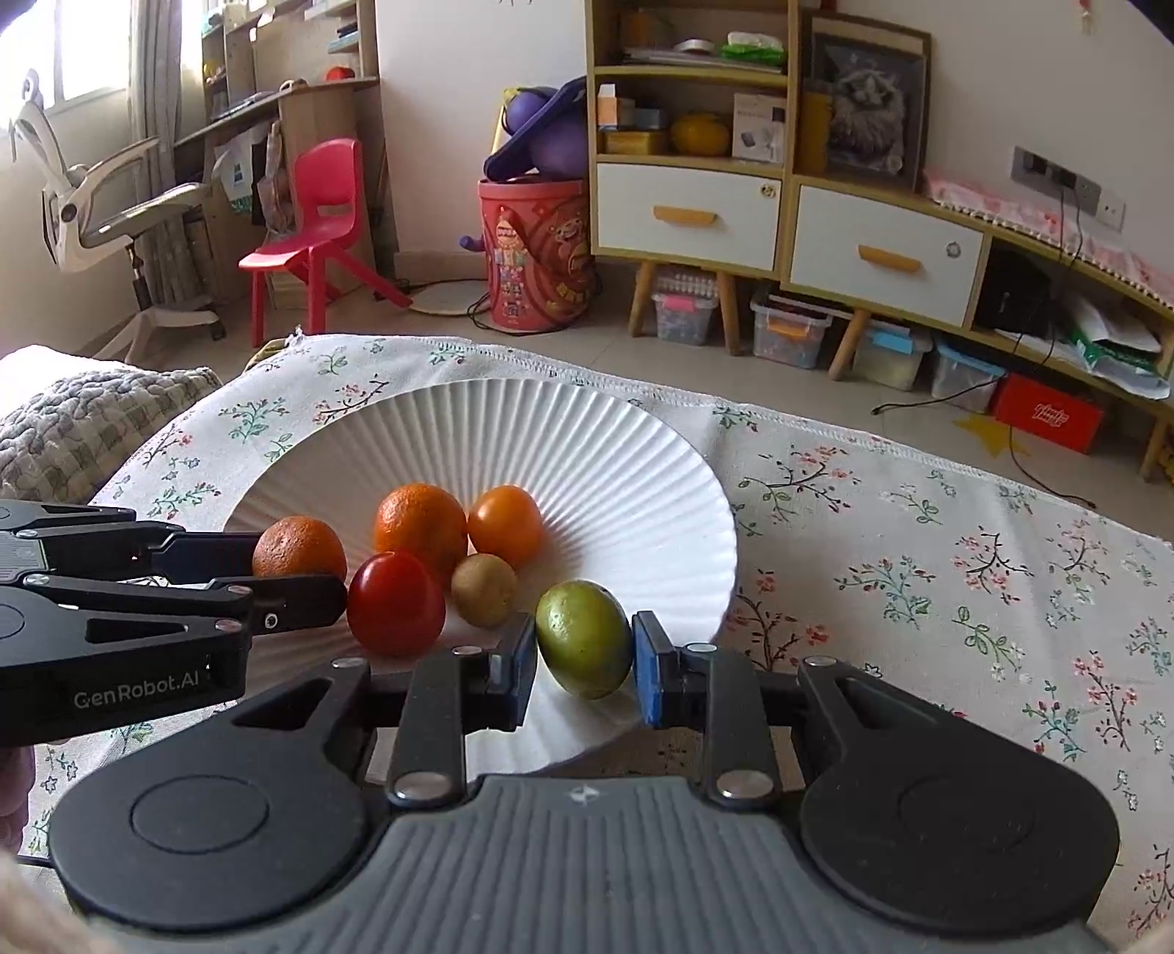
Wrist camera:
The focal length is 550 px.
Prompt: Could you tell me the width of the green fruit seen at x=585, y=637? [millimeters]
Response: 23 mm

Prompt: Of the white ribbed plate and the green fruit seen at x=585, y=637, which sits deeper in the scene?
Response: the white ribbed plate

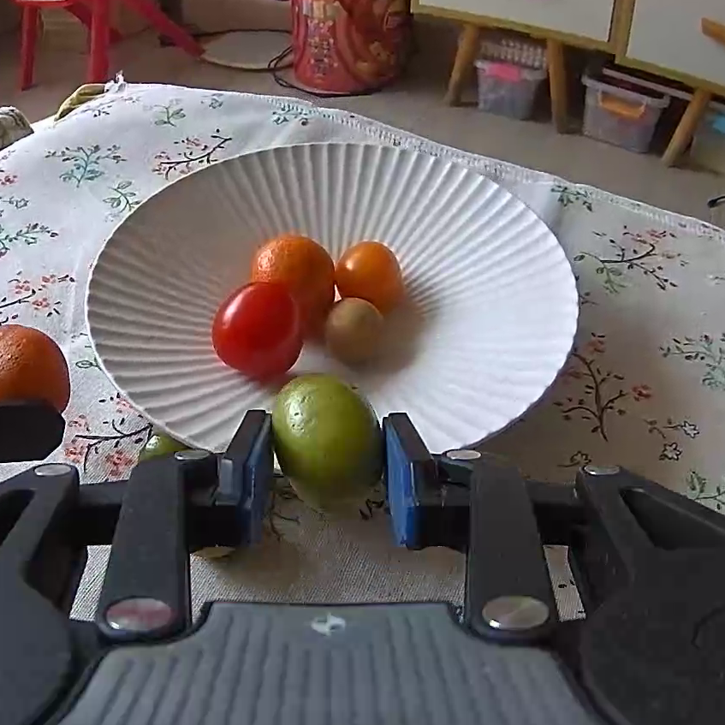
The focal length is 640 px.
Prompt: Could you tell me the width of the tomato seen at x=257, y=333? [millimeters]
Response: 34 mm

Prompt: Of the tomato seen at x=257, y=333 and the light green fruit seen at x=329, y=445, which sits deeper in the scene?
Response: the tomato

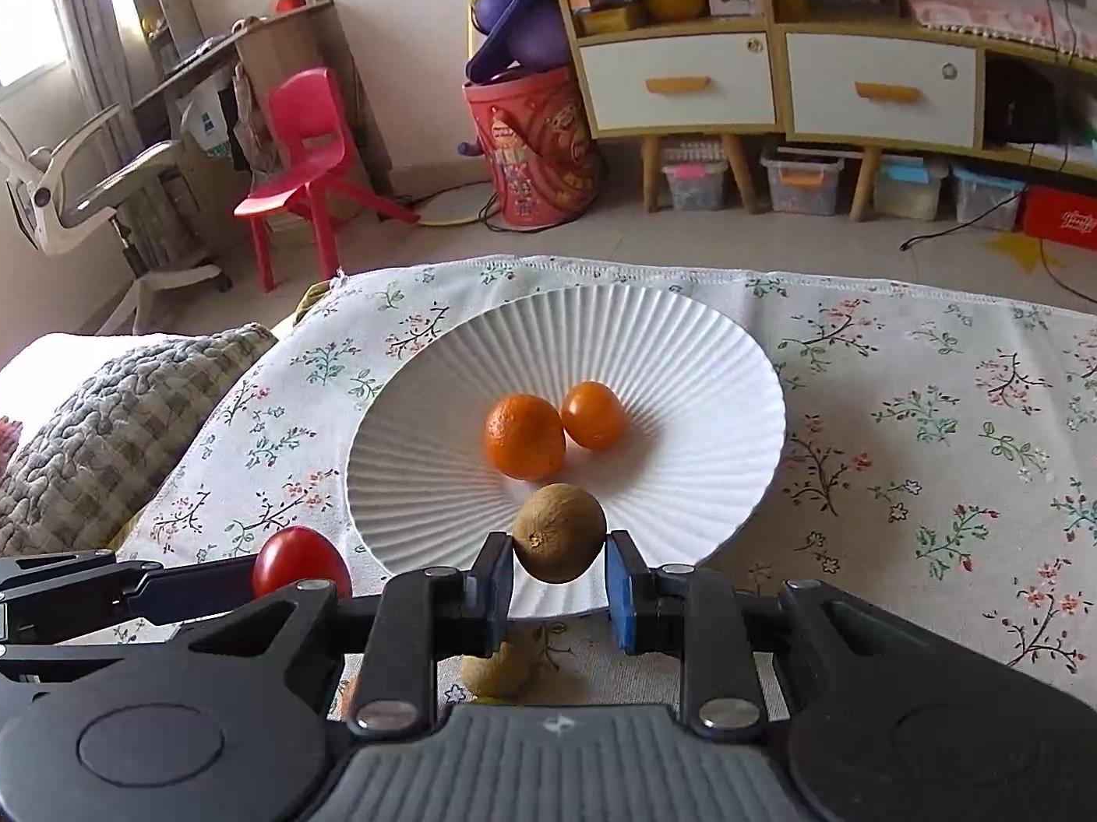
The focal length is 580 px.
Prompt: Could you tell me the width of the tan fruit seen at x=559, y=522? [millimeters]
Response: 23 mm

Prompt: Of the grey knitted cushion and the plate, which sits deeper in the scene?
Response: the grey knitted cushion

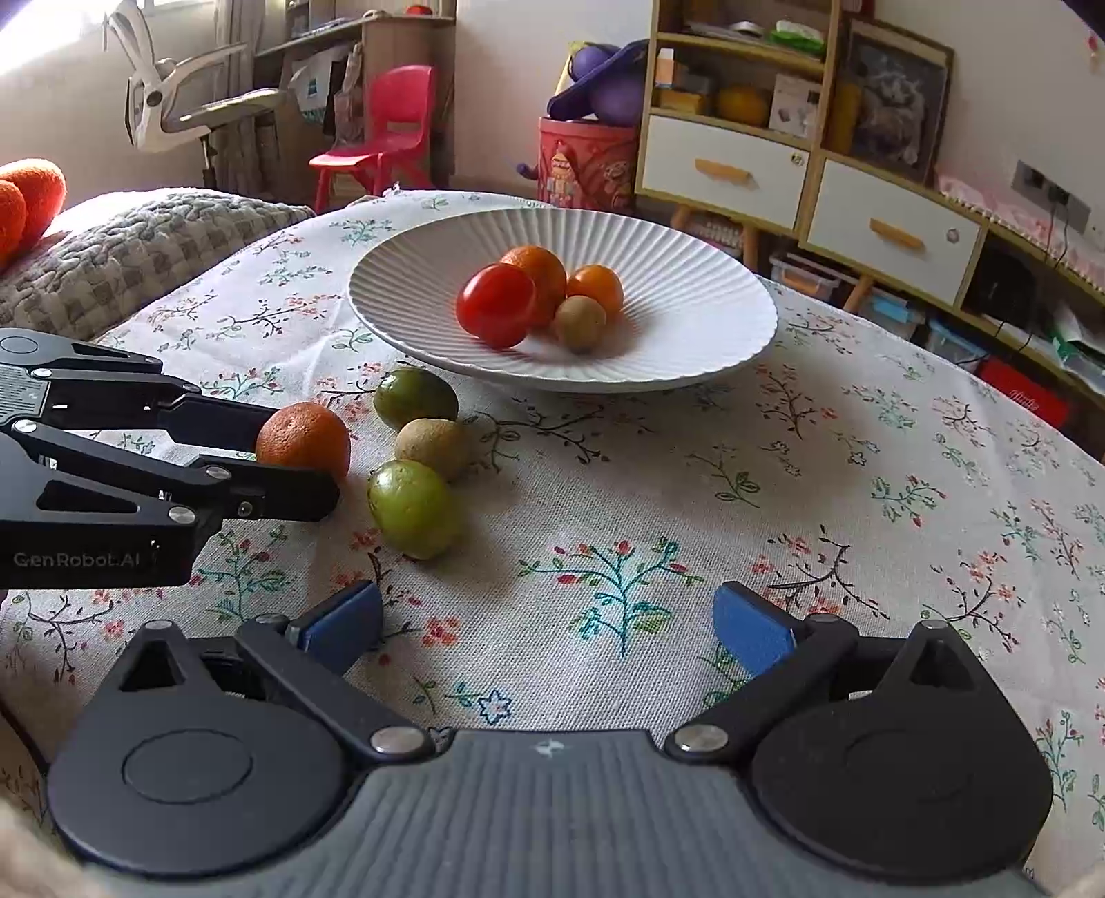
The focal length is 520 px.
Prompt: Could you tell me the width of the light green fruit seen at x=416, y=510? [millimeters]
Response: 25 mm

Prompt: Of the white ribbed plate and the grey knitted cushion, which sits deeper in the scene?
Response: the grey knitted cushion

